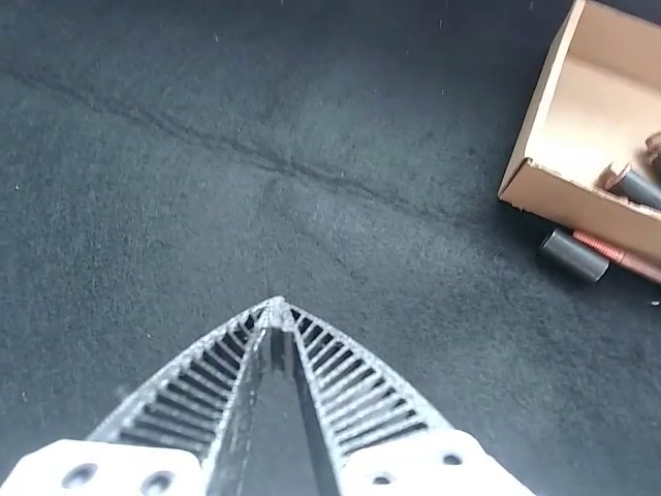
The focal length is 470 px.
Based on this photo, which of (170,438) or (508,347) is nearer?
(170,438)

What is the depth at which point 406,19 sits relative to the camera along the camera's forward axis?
1.422 ft

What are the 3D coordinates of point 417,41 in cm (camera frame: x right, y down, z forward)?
(7.6, -17.9, 41.4)

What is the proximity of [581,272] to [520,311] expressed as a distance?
5.0 centimetres

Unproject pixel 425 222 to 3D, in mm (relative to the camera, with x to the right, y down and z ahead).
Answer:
(61, -14, 305)

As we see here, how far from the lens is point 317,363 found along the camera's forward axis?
0.10m

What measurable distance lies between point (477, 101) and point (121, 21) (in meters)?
0.33

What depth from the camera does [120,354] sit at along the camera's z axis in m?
0.25

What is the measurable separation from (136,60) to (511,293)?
1.136 ft

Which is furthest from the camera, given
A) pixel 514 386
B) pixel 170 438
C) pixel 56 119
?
pixel 56 119

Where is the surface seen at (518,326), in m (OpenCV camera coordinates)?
(0.107, 0.047, 0.269)

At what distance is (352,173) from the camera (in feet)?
1.07

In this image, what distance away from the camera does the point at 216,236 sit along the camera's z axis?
0.964 ft

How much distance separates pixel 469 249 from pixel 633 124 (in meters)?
0.19

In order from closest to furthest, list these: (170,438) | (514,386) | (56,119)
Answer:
(170,438) → (514,386) → (56,119)

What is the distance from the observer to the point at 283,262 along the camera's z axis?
28.5cm

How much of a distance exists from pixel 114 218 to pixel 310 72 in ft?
0.64

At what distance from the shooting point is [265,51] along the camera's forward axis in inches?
15.83

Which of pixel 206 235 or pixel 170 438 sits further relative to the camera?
pixel 206 235

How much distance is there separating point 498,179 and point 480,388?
0.493 ft

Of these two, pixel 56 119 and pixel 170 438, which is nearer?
pixel 170 438

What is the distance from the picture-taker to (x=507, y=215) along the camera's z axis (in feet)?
1.02

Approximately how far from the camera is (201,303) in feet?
0.88
